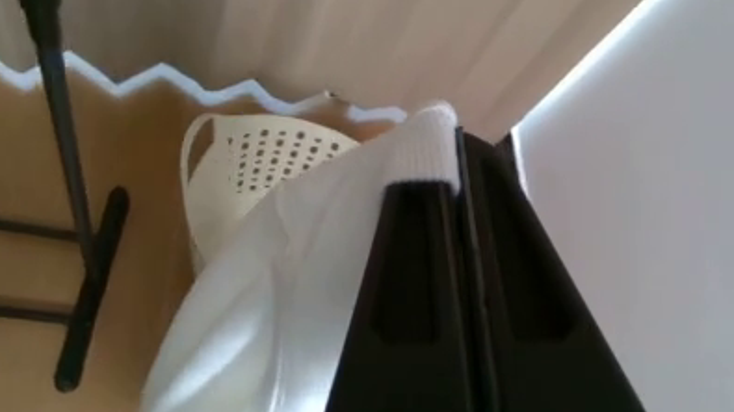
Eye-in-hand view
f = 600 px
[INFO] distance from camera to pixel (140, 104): 1.4 metres
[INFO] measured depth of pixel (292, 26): 1.3 metres
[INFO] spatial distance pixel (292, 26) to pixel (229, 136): 0.3 metres
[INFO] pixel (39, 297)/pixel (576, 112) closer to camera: pixel (39, 297)
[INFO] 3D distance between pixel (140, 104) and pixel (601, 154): 1.0 metres
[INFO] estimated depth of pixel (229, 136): 1.1 metres
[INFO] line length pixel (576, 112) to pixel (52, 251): 1.1 metres
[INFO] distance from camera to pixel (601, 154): 1.3 metres
